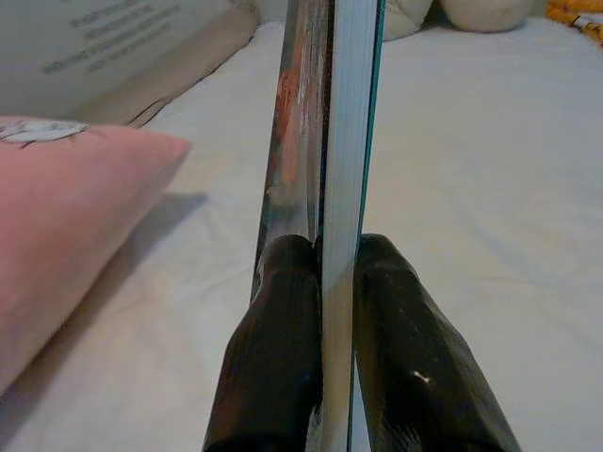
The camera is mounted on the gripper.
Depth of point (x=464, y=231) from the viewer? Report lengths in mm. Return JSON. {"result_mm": 378}
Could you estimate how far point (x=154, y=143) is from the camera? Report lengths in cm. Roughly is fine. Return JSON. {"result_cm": 36}
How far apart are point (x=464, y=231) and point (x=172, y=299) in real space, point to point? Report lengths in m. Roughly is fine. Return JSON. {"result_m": 0.28}
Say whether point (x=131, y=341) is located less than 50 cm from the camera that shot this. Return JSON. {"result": true}
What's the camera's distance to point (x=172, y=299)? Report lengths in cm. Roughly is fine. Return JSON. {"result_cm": 33}
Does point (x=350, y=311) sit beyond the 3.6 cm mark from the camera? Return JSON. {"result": true}
